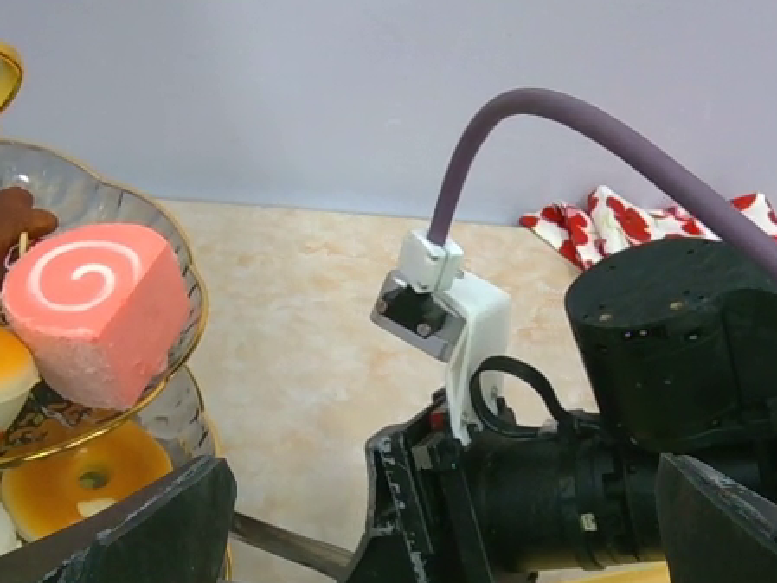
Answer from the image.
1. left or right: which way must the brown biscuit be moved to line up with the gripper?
right
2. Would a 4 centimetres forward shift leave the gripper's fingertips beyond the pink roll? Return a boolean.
false
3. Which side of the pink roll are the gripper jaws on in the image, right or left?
right
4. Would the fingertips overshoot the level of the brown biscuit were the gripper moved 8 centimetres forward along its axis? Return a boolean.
false
